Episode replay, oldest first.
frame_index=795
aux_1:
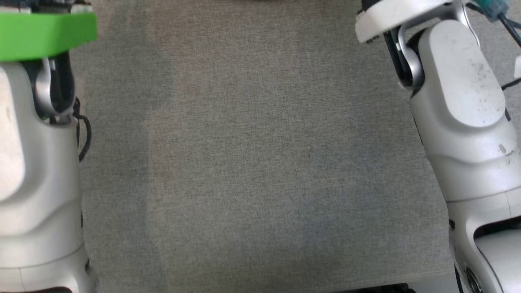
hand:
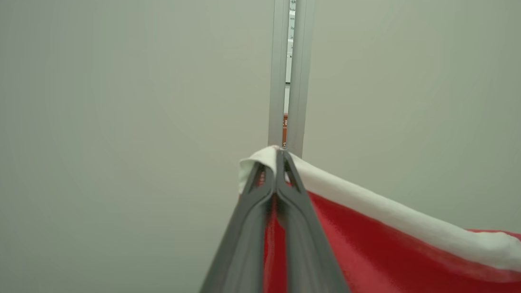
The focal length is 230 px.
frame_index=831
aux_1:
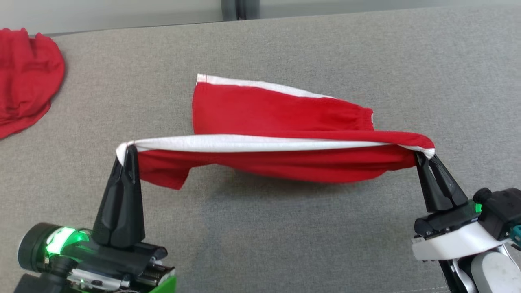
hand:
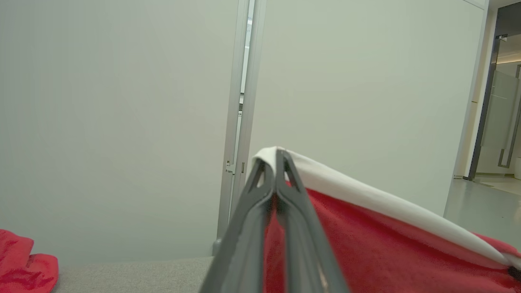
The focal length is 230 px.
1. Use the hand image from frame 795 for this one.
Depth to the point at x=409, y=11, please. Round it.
Approximately 49 centimetres.
